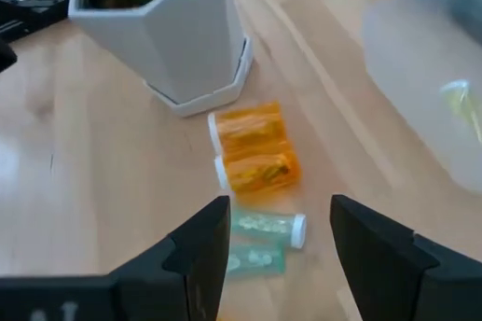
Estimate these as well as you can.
The sideways direction that takes the gripper toward the small orange bottle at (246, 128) is left.
The gripper lines up with the white cap at (298, 227) by moving to the right.
For the white cap at (298, 227) versus the small orange bottle in the camera frame, the vertical direction is down.
